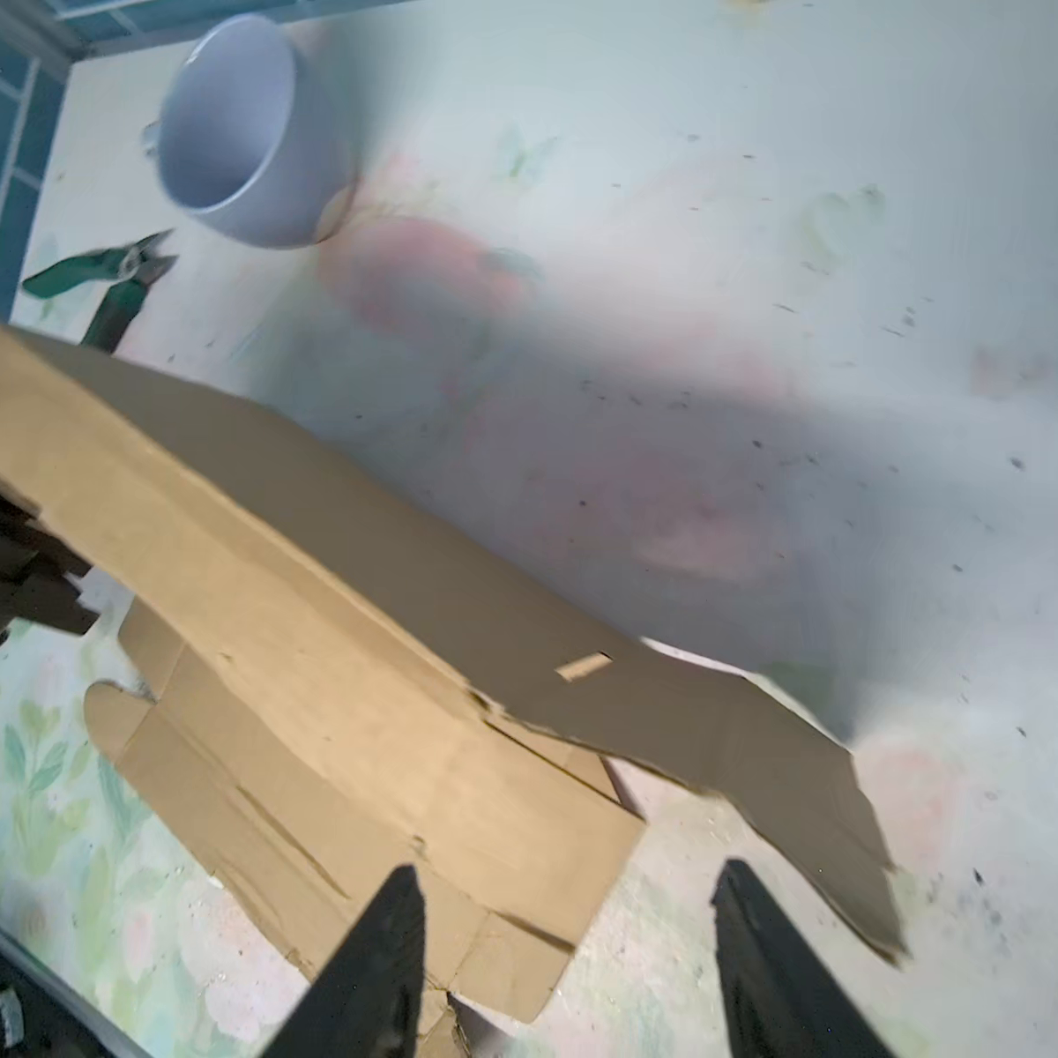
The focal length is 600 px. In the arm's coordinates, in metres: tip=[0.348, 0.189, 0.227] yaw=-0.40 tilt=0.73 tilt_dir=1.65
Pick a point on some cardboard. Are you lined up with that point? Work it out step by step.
Cardboard: at (373, 633)
Where the gripper would land if it went straight down: (727, 737)
Error right in the image ≈ -0.064 m
Error up in the image ≈ 0.040 m
Image right, in the arm's axes = (cos(yaw), sin(yaw)) = (cos(-0.40), sin(-0.40)) = (0.921, -0.389)
Image up, in the arm's axes = (-sin(yaw), cos(yaw)) = (0.389, 0.921)
Move = error right × image right + error up × image up = -0.064 × (0.921, -0.389) + 0.040 × (0.389, 0.921) = (-0.043, 0.062) m
Goal = tip + move = (0.348, 0.189) + (-0.043, 0.062) = (0.305, 0.251) m
Distance to move = √((-0.043)² + 0.062²) = 0.075 m
Lined up (within 0.02 m)? 0.075 ≥ 0.02, so no
